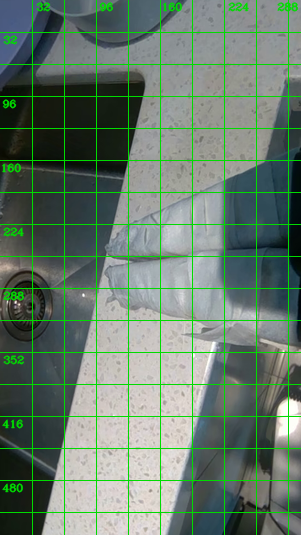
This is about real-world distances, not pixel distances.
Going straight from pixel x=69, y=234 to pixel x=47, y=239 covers 45 mm.
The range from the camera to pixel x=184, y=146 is 250 mm.
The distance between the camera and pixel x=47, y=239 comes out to 604 mm.
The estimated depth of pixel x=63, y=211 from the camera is 596 mm.
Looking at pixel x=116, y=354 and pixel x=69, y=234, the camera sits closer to pixel x=116, y=354.
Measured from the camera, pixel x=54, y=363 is 574 mm away.
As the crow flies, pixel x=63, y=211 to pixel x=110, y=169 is 110 mm.
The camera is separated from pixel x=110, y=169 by 552 mm.
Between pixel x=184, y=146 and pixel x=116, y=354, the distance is 153 mm.
